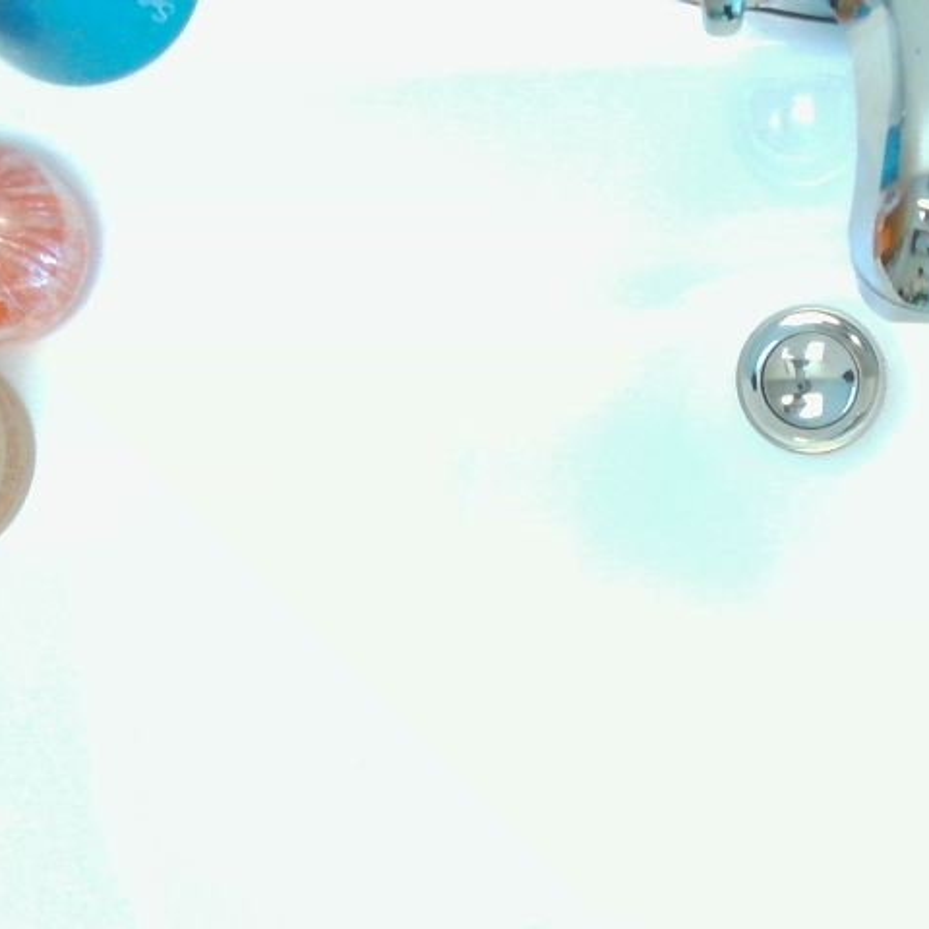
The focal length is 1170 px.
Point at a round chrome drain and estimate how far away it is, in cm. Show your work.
Location: (809, 366)
Edge pixels: (759, 328), (863, 432)
Apparent size = sqrt((863 - 759)^2 + (432 - 328)^2) = 147 px
Actual size ≈ 6.3 cm
Depth = focal length * actual size / apparent size = 1170 * 6.3 / 147 = 50.1 cm
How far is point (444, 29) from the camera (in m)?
0.525
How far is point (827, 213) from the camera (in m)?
0.513
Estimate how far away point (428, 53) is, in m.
0.524
